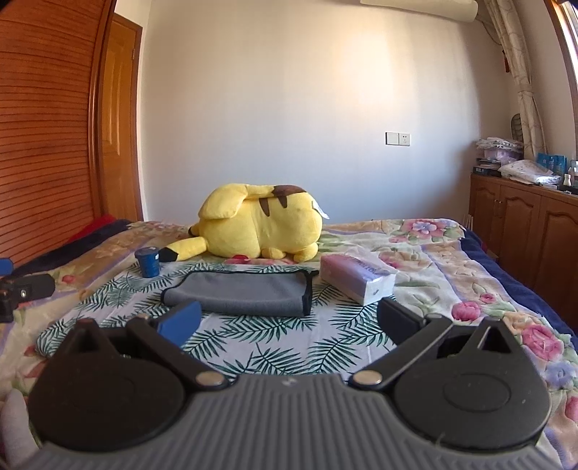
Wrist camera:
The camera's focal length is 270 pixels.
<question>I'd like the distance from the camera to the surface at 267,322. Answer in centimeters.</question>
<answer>45.3 centimeters</answer>
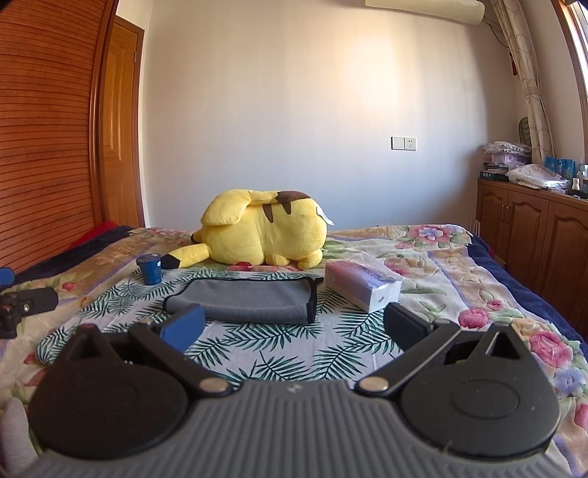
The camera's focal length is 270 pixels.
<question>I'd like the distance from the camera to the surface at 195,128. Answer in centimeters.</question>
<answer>174.4 centimeters</answer>
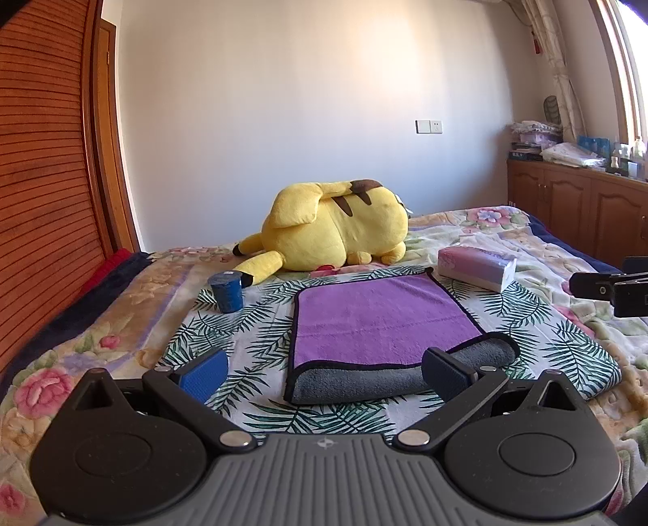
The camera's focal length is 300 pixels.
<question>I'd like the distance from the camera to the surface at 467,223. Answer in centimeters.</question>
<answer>100.2 centimeters</answer>
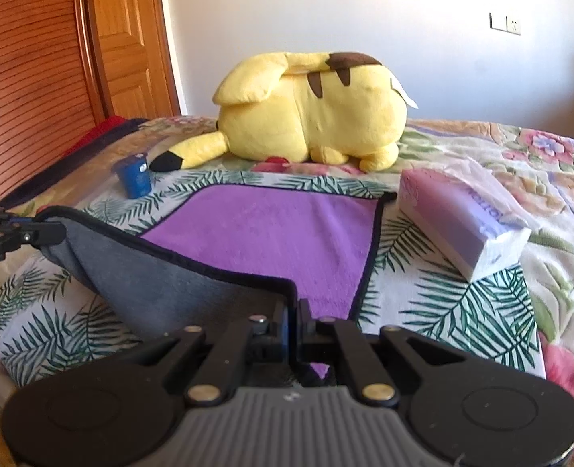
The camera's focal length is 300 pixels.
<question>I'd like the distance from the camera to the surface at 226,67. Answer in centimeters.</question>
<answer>157.3 centimeters</answer>
